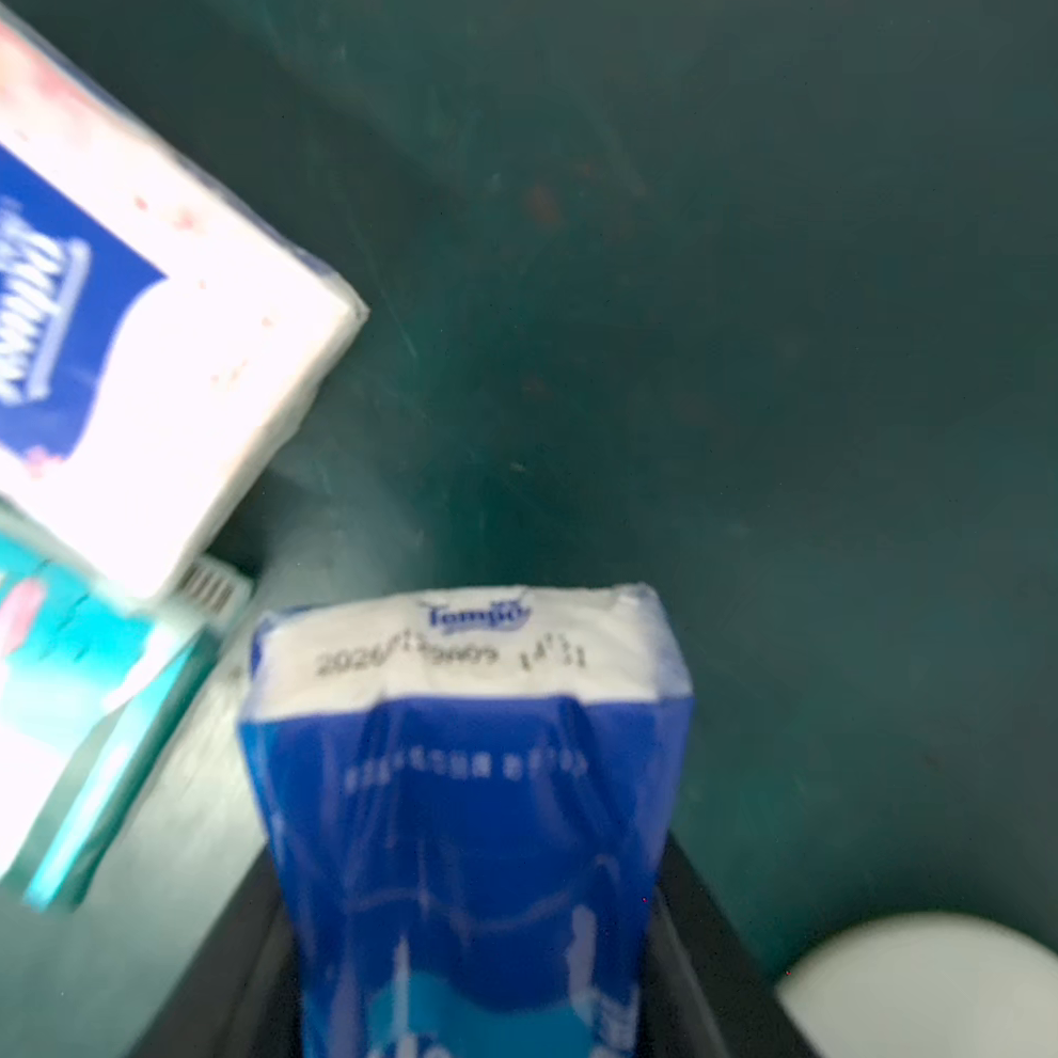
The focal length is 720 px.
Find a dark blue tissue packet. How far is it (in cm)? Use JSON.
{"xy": [461, 788], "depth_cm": 6.3}
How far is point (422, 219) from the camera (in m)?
0.130
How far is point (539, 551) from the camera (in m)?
0.141
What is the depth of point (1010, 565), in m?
0.146
